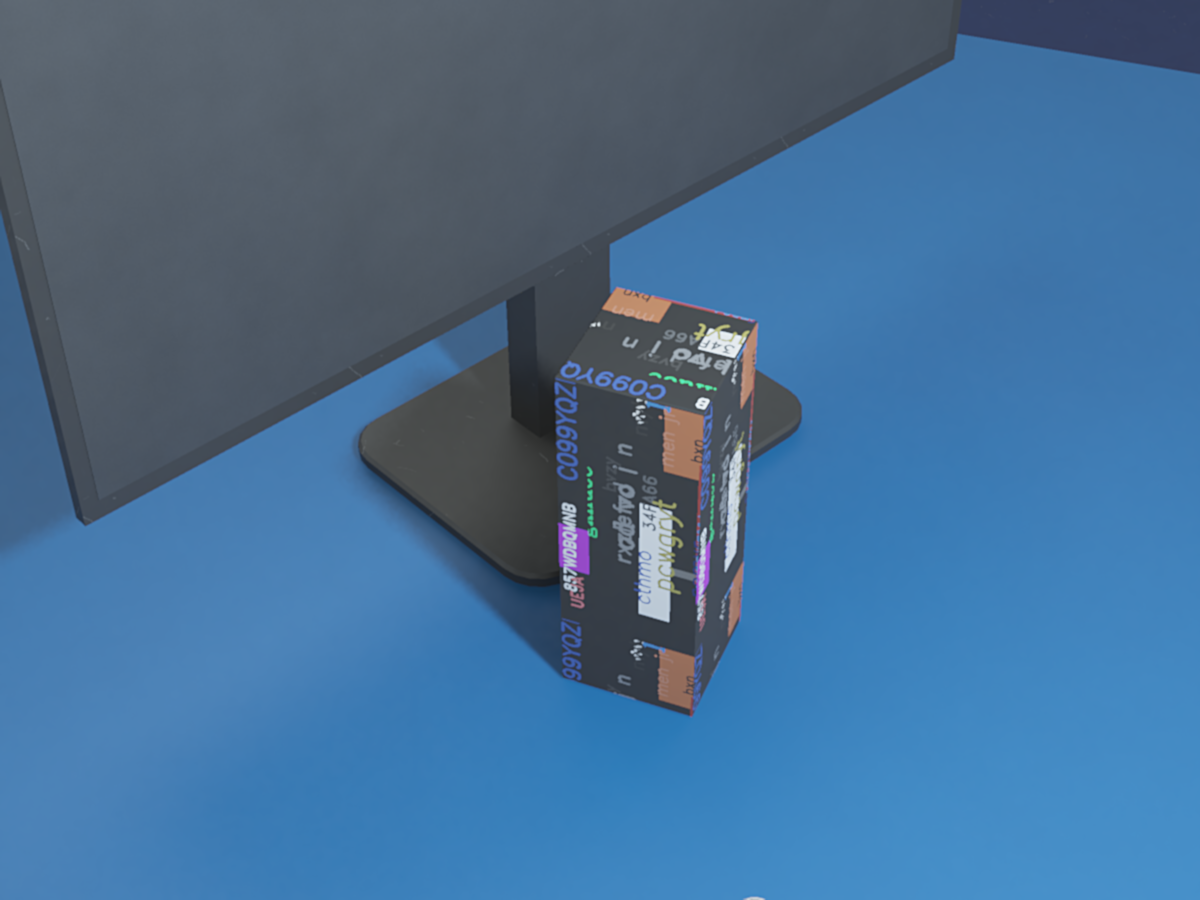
What's the camera depth reading for the monitor at 383,212?
1: 26 inches 2: 37 inches
Answer: 2
What's the camera depth reading for the box at 653,496?
1: 74 inches 2: 35 inches
Answer: 2
What's the camera depth reading for the point at 514,403?
1: 44 inches 2: 24 inches 3: 13 inches 4: 7 inches
Answer: 1
What's the camera depth reading for the point at 781,697?
1: 71 inches 2: 129 inches 3: 39 inches
Answer: 3
What's the camera depth reading for the point at 152,507?
1: 15 inches 2: 31 inches 3: 43 inches 4: 22 inches
Answer: 3
What's the camera depth reading for the point at 941,501?
1: 43 inches 2: 25 inches
Answer: 1
Which has the larger distance to the camera, the point at 1101,646 or the point at 339,53?
1: the point at 1101,646 2: the point at 339,53
Answer: 1
At what distance from the camera does the point at 702,612 appear?
1: 37 inches 2: 77 inches
Answer: 1
